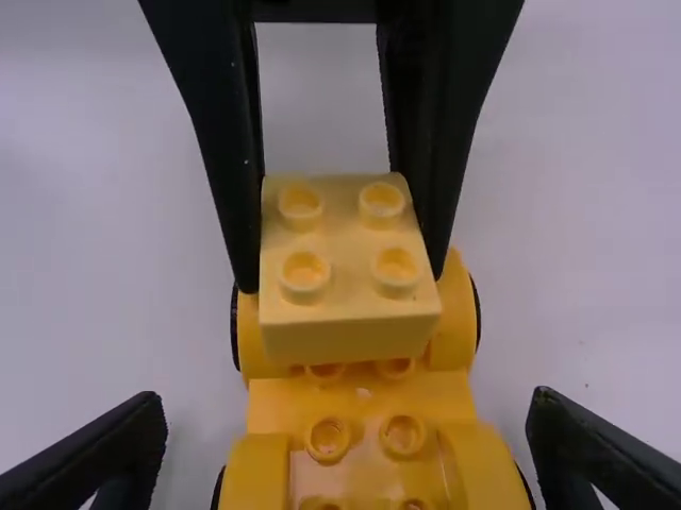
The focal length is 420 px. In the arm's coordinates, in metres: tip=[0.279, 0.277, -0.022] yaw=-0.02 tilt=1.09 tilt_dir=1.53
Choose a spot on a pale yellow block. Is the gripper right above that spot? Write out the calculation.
Pale yellow block: pixel (350, 250)
Spot straight below the gripper: (344, 412)
Error right in the image ≈ 0.000 m
Error up in the image ≈ 0.021 m
Image right, in the arm's axes = (cos(yaw), sin(yaw)) = (cos(-0.02), sin(-0.02)) = (1.000, -0.020)
Image up, in the arm's axes = (-sin(yaw), cos(yaw)) = (0.020, 1.000)
Move = error right · image right + error up · image up = 0.000 · (1.000, -0.020) + 0.021 · (0.020, 1.000) = (0.000, 0.021) m
Target = tip + move = (0.279, 0.277) + (0.000, 0.021) = (0.279, 0.298) m
Length of the move = √(0.000² + 0.021²) = 0.021 m
Lined up (within 0.02 m)? 0.021 ≥ 0.02, so no
